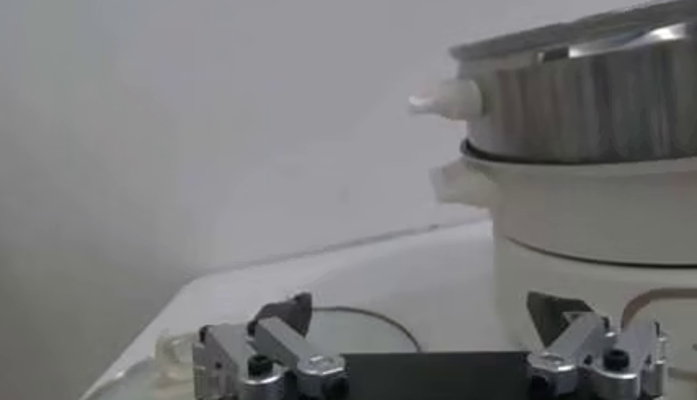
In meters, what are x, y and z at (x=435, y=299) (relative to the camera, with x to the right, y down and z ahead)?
(0.082, 0.093, 0.505)

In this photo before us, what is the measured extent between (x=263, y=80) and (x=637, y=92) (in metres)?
0.506

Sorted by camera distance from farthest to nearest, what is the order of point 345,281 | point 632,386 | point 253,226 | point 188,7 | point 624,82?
point 253,226, point 188,7, point 345,281, point 624,82, point 632,386

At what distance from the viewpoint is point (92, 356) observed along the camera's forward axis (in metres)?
0.788

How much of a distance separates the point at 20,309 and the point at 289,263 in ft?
1.267

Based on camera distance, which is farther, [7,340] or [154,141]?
[7,340]

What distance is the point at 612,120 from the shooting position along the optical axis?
0.251 meters

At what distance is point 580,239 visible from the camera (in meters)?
0.288

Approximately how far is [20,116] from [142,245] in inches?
8.69

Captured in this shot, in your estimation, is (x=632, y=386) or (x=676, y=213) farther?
(x=676, y=213)

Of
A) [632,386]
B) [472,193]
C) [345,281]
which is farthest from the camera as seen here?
[345,281]

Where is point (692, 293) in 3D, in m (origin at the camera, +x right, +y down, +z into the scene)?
(0.170, 0.046, 0.252)

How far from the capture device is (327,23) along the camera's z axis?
2.136 feet

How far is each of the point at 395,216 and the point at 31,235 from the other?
0.484 m

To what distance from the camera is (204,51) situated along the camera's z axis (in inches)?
26.38

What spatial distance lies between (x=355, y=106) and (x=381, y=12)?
12.0cm

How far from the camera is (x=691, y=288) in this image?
25.2 cm

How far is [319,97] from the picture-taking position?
675 mm

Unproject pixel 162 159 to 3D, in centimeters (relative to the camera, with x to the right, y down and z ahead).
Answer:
(-23.7, -5.3, 70.8)

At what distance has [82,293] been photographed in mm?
763

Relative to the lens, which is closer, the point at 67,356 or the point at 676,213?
the point at 676,213

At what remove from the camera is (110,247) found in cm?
74.4

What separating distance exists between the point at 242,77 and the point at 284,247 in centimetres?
22.7
